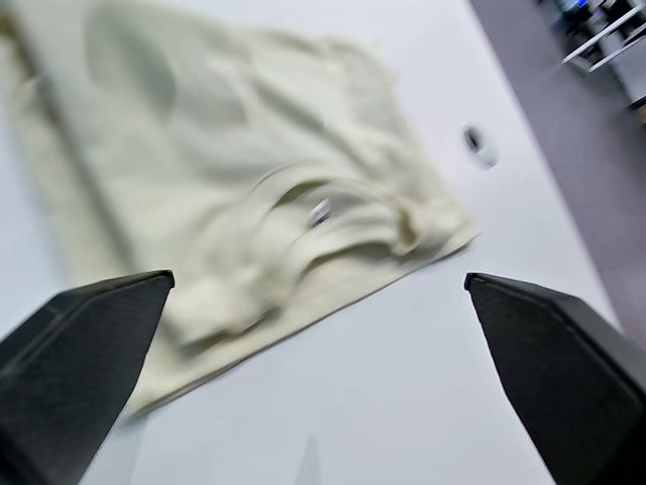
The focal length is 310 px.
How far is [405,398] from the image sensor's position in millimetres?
205

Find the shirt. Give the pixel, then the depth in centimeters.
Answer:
(233, 182), 19.2 centimeters

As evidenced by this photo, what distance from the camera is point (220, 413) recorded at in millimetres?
153

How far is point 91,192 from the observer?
154 mm

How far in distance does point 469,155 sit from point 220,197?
288 millimetres

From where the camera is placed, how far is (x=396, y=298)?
22.8cm

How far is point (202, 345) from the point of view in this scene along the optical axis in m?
0.156

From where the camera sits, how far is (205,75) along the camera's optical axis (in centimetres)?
20.7

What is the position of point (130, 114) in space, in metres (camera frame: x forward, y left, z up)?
(0.174, 0.109, 0.082)

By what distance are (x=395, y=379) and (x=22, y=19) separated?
30.3 cm

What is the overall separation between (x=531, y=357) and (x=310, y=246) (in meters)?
0.148

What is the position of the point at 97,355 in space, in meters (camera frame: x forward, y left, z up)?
(0.065, 0.048, -0.020)

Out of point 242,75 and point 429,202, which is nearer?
point 242,75

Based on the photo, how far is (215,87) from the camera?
20.8cm

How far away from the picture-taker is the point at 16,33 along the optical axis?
0.518ft

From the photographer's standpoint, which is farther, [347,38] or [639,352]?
[347,38]

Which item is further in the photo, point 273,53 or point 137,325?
point 273,53

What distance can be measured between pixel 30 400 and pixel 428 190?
0.963ft
